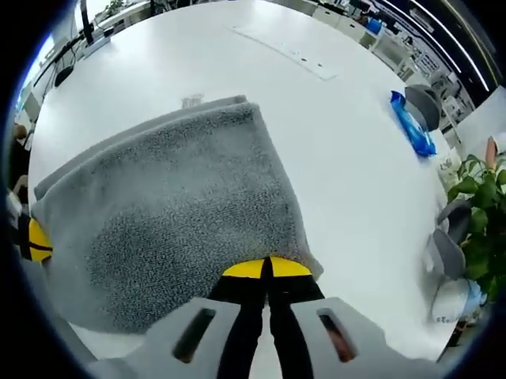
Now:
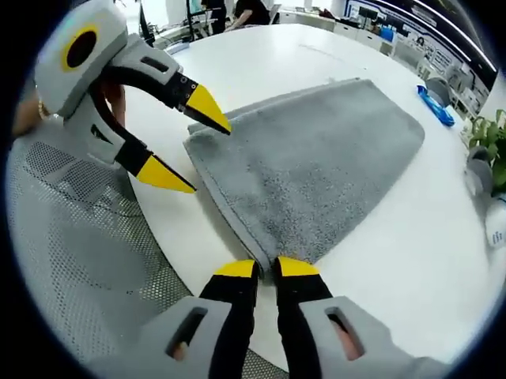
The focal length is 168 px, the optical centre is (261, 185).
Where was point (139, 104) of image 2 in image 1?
out of view
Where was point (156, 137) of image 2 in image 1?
out of view
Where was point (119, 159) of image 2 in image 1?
moved
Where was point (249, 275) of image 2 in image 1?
on the gripper
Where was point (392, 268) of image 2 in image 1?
out of view
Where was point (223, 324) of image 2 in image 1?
on the gripper
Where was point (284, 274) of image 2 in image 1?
on the gripper
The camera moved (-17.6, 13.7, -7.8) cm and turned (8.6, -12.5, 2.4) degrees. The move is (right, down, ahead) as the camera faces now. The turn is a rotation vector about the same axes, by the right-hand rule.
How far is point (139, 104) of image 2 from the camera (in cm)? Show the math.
Same point in image 1: out of view, so can't triangulate
Depth by eye ≈ 25.8 cm
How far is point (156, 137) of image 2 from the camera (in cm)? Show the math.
Same point in image 1: out of view, so can't triangulate
Depth by eye ≈ 20.1 cm
